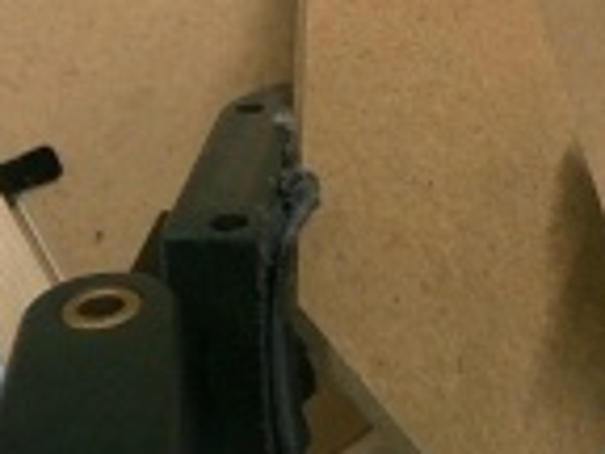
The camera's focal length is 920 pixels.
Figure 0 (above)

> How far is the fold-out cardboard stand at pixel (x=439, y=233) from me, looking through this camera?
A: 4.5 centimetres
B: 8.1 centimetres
B: 8.1 centimetres
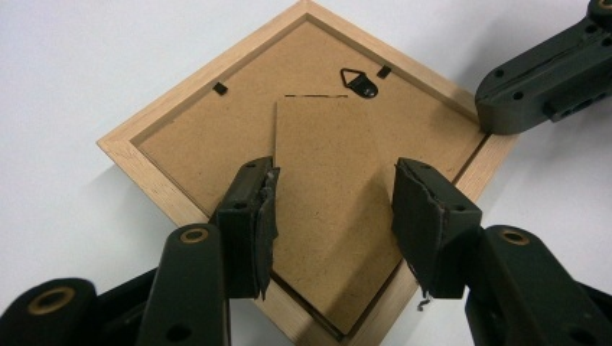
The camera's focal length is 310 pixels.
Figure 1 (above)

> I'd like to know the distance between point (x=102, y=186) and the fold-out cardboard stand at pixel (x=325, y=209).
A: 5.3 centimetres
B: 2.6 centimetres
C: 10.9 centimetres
C: 10.9 centimetres
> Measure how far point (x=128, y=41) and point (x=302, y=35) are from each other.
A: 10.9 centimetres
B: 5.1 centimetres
A: 10.9 centimetres
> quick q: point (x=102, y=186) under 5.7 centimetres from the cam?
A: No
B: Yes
A: No
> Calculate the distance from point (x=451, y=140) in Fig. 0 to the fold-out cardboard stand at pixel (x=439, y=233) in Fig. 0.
1.2 centimetres
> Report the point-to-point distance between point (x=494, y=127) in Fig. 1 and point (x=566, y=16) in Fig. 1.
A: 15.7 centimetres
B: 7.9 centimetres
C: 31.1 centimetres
A: 15.7 centimetres
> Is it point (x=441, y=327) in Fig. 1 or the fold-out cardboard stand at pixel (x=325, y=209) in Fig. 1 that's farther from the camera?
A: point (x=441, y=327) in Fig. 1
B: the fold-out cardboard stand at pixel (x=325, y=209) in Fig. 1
A: point (x=441, y=327) in Fig. 1
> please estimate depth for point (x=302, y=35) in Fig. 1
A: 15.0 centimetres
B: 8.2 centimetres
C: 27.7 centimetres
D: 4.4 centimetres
A: 15.0 centimetres
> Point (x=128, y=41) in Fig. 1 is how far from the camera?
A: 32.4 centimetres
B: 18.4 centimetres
B: 18.4 centimetres
